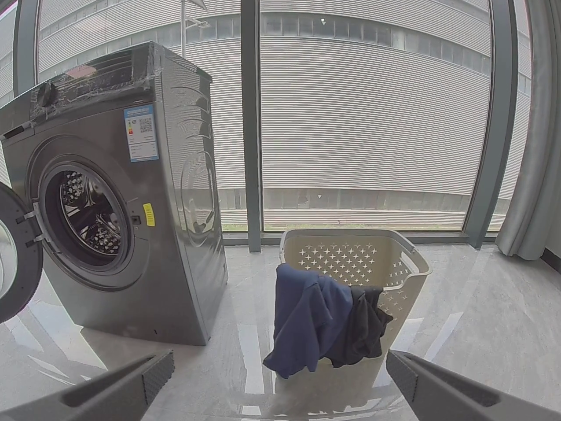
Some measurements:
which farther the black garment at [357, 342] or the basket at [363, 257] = basket
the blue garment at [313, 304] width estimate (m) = 0.16
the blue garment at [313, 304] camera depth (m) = 0.45
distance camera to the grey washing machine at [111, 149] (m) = 0.40
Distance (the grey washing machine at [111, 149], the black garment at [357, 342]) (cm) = 69
